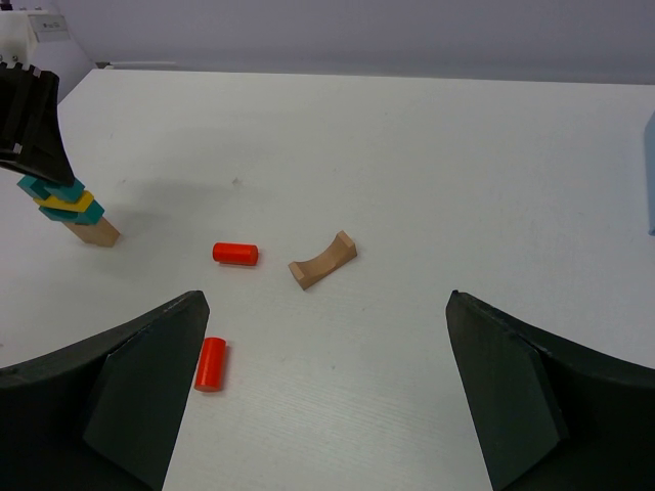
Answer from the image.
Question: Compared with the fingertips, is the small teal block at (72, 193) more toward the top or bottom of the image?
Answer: The small teal block at (72, 193) is closer to the top edge than the fingertips.

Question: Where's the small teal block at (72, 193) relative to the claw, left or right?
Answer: The answer is left.

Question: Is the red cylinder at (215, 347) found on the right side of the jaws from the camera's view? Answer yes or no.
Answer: no

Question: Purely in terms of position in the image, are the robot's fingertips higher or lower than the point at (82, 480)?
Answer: In the image, the robot's fingertips appear higher than the point at (82, 480).

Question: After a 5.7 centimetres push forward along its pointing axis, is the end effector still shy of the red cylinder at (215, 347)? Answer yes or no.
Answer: yes

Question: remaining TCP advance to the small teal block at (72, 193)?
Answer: The small teal block at (72, 193): 26.8 centimetres.

